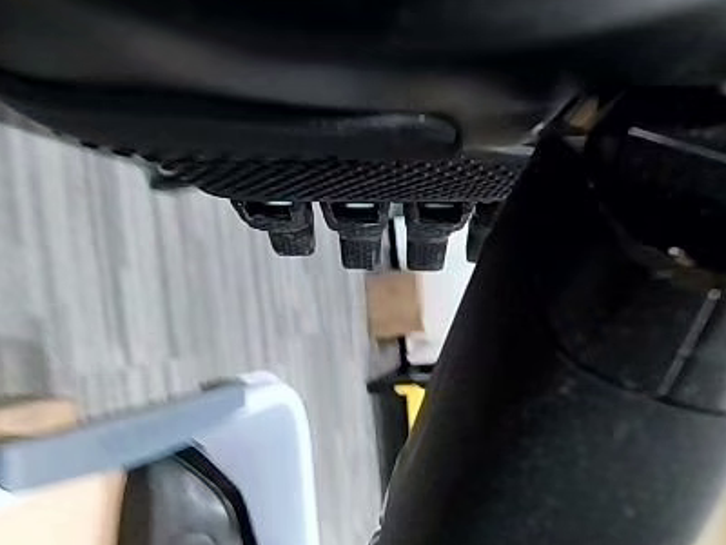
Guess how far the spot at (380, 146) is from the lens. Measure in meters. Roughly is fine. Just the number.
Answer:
0.06
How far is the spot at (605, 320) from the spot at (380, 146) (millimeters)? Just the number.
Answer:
31
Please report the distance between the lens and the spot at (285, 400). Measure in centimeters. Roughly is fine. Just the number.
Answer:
49
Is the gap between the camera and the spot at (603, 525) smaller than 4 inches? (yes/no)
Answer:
Yes.
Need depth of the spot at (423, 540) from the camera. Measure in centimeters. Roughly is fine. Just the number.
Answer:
8
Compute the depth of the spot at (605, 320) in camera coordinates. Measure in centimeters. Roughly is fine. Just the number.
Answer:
6
